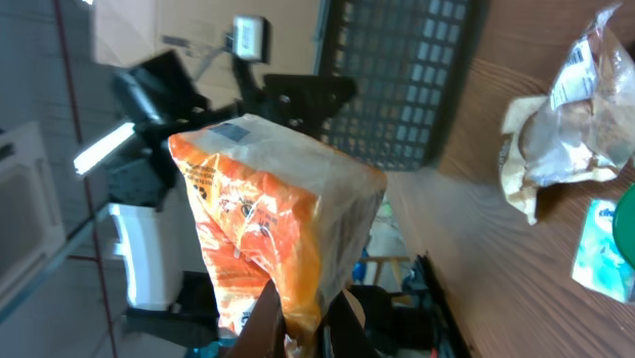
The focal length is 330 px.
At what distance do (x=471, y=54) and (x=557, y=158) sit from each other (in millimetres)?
340

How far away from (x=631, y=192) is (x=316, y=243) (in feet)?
0.76

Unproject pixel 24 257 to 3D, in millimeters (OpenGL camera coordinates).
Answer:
(-1312, -353, -1458)

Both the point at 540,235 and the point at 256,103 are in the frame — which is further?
the point at 540,235

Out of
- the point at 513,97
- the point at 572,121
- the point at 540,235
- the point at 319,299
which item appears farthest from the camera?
the point at 513,97

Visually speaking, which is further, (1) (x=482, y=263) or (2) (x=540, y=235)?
(1) (x=482, y=263)

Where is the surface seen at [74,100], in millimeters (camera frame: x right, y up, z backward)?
(-2209, 716, -2955)

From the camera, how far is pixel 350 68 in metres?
0.57

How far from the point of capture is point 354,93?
29.3 cm

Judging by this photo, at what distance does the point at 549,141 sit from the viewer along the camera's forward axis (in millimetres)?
299

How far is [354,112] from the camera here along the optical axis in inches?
23.66

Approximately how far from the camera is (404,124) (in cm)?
60.9

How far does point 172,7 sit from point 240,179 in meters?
1.56

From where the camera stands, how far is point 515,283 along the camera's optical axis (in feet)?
1.29

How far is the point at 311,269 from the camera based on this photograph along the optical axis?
0.228 ft

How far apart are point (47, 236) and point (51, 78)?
189.2cm

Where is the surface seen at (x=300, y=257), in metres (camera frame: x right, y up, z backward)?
(-0.003, -0.016, -0.069)

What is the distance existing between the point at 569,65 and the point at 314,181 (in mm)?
328

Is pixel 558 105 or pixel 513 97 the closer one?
pixel 558 105

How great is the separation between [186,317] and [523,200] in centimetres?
44.9

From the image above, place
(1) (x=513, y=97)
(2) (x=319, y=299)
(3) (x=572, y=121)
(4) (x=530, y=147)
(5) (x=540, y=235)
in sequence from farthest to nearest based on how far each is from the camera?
(1) (x=513, y=97) > (5) (x=540, y=235) > (4) (x=530, y=147) > (3) (x=572, y=121) > (2) (x=319, y=299)

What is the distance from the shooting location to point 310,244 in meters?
0.07

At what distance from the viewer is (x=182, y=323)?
451 mm
